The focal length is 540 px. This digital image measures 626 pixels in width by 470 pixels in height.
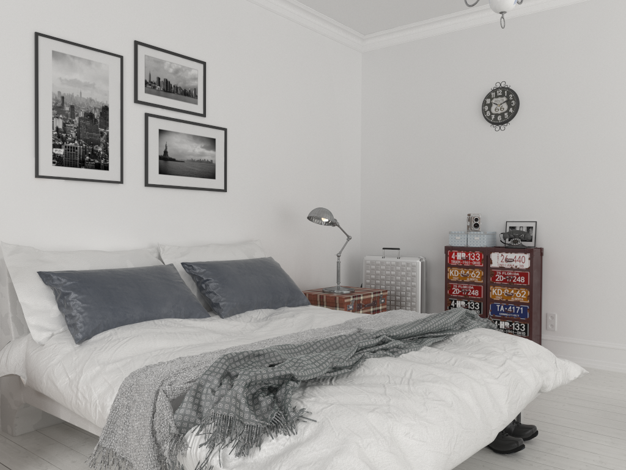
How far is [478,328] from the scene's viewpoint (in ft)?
9.95

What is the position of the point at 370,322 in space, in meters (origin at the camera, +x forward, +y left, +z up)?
(2.94, -0.31, -0.47)

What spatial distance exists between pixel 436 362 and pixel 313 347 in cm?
54

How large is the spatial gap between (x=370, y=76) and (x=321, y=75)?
70cm

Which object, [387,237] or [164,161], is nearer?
[164,161]

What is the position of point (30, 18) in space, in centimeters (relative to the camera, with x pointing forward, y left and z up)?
(301, 157, 120)

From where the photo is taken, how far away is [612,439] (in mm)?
2829

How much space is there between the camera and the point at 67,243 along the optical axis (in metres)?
3.19

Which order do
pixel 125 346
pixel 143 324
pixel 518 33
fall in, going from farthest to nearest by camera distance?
pixel 518 33 → pixel 143 324 → pixel 125 346

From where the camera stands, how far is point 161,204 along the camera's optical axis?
3.71 m

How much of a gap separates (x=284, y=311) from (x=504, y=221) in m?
2.28

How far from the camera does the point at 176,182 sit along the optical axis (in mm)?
3790

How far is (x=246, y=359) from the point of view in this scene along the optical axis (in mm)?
2029

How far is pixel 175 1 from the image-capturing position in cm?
377

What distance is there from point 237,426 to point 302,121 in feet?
11.6

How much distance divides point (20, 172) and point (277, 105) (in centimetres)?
222

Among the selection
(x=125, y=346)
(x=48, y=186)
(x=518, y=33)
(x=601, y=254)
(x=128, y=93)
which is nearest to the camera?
(x=125, y=346)

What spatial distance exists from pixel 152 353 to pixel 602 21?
4.11 metres

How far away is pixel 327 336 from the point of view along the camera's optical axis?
2547 millimetres

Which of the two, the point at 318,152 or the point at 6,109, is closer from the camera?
the point at 6,109

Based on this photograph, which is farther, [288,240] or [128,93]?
[288,240]

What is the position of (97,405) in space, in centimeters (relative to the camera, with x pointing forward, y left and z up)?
(215, 85, -67)

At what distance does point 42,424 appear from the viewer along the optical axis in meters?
2.93
